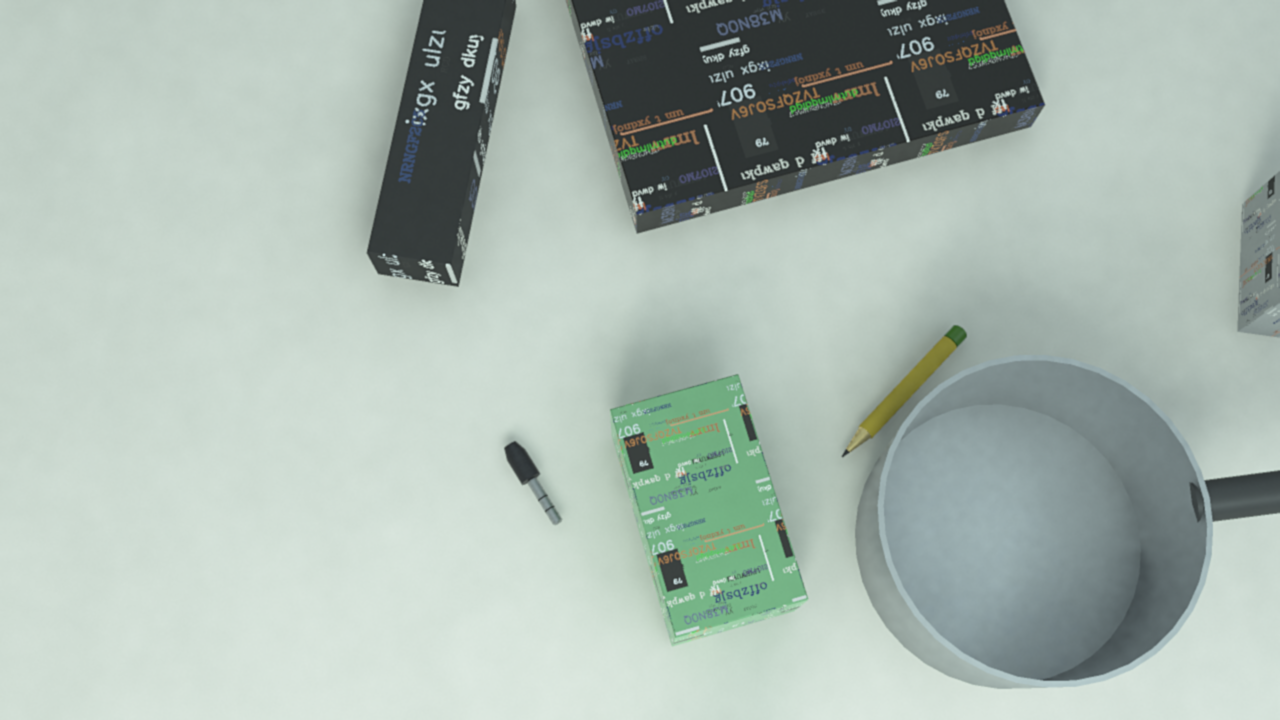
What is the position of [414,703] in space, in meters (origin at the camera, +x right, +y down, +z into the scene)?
(-0.125, 0.190, 0.796)

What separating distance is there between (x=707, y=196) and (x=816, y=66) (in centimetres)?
10.6

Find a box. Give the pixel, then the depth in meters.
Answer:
(706, 510), 0.753 meters

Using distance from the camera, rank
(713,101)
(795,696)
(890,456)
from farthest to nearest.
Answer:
(713,101) > (795,696) > (890,456)

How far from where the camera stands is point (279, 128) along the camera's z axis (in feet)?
2.901

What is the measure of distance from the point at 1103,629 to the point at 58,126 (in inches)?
27.11

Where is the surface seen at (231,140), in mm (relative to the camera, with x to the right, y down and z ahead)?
(-251, -135, 882)

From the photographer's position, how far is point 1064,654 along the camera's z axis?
800mm

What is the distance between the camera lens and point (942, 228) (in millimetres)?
869

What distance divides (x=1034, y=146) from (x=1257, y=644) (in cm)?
31.8

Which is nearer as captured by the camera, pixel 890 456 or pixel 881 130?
pixel 890 456

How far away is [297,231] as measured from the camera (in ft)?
2.844

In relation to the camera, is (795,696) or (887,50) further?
(887,50)

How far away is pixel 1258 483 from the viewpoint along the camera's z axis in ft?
2.395

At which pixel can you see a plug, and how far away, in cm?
(530, 478), 81.9 cm

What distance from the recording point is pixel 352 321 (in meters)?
0.852

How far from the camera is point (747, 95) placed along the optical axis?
0.854 meters

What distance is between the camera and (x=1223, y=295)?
2.818 feet

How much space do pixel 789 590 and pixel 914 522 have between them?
0.113 m
